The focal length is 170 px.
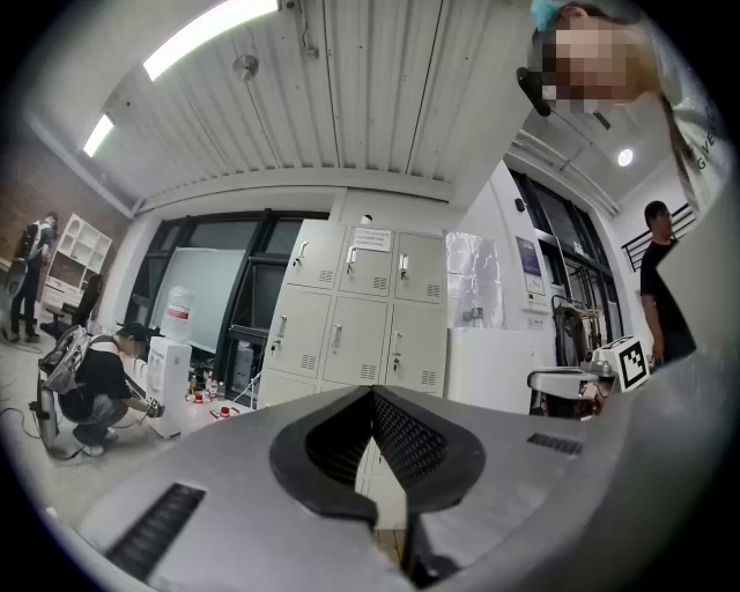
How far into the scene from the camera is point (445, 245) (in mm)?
1007

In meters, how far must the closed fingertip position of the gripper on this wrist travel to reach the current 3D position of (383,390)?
0.010

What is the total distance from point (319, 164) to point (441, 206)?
1418 mm

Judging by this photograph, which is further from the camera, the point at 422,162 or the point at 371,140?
the point at 422,162

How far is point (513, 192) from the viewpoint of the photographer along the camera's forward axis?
185.7cm

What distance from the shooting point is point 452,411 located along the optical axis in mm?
73

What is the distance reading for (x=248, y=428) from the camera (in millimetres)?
53

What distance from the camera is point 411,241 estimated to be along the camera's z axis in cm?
100.8

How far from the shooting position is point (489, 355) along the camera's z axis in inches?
29.56

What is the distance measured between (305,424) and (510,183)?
3337 millimetres

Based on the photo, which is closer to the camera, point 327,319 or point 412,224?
point 327,319

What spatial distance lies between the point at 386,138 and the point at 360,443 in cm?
198.9

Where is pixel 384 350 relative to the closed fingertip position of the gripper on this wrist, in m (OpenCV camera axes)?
(0.062, 0.216, 0.709)

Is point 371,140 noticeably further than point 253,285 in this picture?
No

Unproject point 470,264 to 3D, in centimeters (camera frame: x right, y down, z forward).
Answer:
(65.6, -20.5, 104.2)

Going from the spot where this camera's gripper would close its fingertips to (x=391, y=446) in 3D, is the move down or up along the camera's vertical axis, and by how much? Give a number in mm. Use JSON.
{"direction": "down", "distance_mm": 33}

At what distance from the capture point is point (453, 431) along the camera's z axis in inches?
2.15

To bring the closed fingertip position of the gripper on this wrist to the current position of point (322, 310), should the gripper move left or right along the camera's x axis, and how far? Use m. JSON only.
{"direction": "left", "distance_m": 0.253}

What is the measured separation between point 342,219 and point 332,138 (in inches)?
33.09

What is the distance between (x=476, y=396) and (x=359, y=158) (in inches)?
86.50

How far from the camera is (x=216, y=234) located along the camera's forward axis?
1.957 metres

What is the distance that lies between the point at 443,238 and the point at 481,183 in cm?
98.6

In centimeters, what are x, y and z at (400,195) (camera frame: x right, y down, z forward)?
(33.3, -108.0, 172.6)

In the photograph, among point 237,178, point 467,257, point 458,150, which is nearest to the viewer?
point 467,257

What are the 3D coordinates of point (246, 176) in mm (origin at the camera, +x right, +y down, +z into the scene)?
(-1563, -1518, 1686)

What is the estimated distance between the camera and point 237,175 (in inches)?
66.52

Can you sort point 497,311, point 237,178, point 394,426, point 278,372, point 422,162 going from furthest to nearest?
point 237,178 > point 422,162 > point 497,311 > point 278,372 > point 394,426
